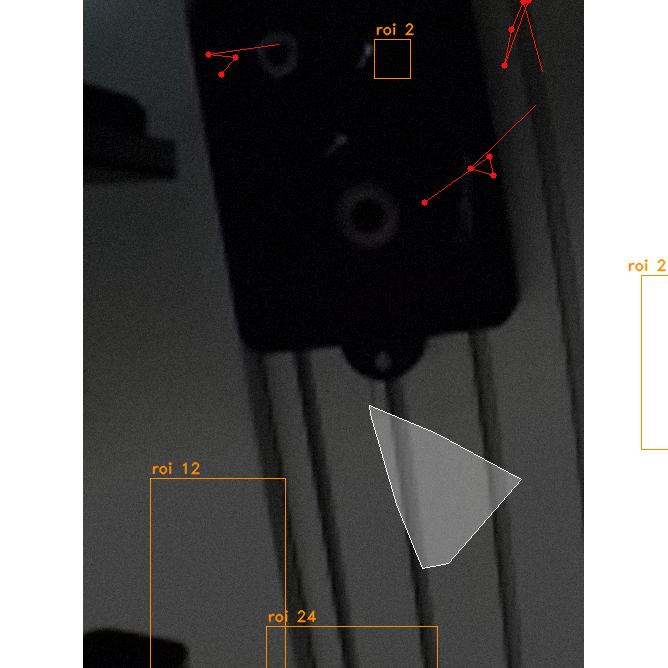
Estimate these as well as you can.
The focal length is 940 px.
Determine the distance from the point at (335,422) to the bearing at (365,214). 11.9 cm
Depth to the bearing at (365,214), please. 48.6 cm
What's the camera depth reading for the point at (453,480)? 51.0 cm
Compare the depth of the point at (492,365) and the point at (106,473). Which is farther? The point at (106,473)
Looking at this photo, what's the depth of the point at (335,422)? 52.6 cm
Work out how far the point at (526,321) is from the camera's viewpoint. 48.3 cm
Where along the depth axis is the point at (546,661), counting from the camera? 51.1 cm
